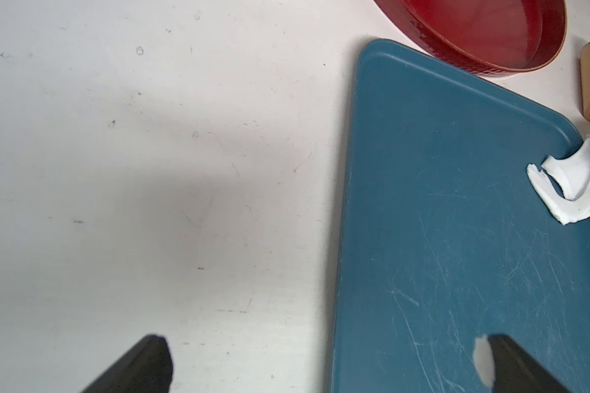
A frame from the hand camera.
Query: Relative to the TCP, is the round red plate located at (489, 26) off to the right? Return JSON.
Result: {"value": true}
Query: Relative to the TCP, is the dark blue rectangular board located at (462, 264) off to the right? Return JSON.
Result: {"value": true}
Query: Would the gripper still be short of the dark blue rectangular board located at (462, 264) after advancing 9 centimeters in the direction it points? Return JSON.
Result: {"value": true}
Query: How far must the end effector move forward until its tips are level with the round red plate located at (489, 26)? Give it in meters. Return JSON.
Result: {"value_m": 0.327}
